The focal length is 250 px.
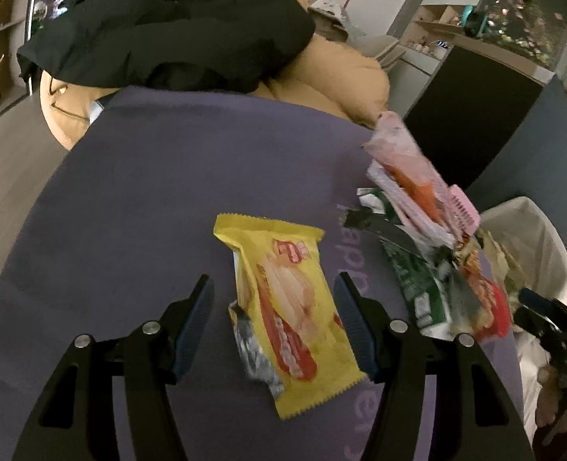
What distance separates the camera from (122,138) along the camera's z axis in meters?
0.186

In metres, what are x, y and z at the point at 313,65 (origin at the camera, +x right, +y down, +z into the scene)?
(0.073, -0.373, 0.468)

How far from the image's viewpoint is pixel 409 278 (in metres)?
0.186

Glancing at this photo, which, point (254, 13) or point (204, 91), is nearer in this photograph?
point (204, 91)

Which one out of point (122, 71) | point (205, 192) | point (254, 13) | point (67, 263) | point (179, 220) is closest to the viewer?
point (67, 263)

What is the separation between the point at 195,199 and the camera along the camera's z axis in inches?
6.88

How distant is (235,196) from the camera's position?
19.1 cm

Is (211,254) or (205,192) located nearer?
(211,254)

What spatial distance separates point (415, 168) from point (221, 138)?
182mm

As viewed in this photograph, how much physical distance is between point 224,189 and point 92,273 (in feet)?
0.387

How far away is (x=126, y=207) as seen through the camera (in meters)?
0.148

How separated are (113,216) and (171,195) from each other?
0.154ft

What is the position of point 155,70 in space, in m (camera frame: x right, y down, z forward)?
(-0.159, -0.199, 0.230)

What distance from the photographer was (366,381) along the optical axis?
0.432ft

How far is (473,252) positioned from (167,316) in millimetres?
292

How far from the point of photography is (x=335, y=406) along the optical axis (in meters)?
0.117

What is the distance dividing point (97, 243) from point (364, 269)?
0.195m

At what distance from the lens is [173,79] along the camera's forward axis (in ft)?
0.813

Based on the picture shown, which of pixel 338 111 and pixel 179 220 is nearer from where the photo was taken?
pixel 179 220

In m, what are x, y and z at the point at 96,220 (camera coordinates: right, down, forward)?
(-0.127, -0.006, 0.133)

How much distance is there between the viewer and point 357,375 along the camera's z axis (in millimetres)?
125

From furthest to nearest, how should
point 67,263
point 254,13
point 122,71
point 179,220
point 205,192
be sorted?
point 254,13 > point 122,71 > point 205,192 > point 179,220 > point 67,263

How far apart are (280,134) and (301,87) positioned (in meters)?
0.309
